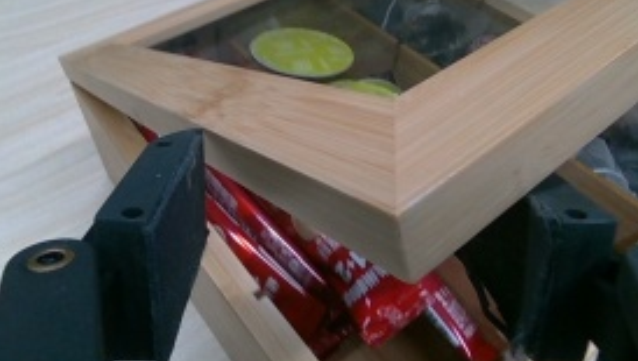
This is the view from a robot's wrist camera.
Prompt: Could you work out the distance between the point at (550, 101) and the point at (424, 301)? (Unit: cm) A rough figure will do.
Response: 11

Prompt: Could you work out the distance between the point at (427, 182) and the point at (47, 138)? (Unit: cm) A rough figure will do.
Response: 30

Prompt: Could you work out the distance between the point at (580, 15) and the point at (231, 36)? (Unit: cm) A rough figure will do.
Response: 19

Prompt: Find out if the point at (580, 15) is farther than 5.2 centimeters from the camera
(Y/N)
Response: Y

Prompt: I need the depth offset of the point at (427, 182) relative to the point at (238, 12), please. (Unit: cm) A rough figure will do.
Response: -20

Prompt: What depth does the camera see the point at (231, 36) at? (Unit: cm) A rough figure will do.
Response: 27

